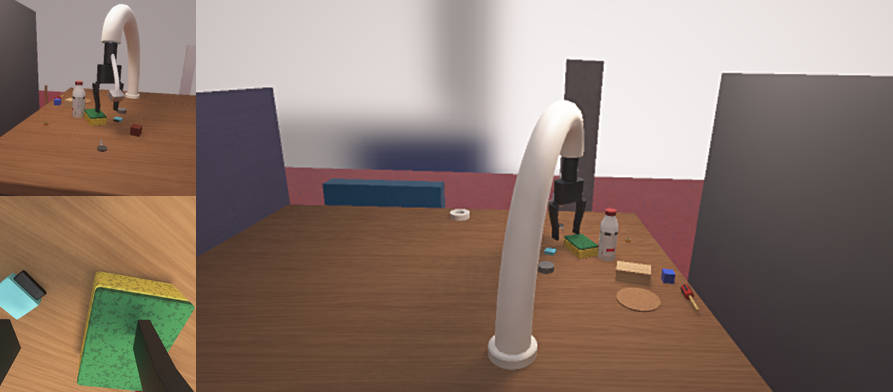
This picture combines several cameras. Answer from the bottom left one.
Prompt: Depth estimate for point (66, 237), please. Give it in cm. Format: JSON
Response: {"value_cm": 10.2}

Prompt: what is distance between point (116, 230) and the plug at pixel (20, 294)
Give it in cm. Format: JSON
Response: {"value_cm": 8.4}

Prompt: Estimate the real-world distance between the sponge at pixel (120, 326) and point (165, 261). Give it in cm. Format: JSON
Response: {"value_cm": 5.9}

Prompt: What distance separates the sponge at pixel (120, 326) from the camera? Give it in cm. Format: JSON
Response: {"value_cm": 9.8}

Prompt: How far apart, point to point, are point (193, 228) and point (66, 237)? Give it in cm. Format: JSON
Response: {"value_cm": 8.6}

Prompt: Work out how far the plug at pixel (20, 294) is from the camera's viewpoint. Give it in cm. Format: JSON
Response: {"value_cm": 11.2}

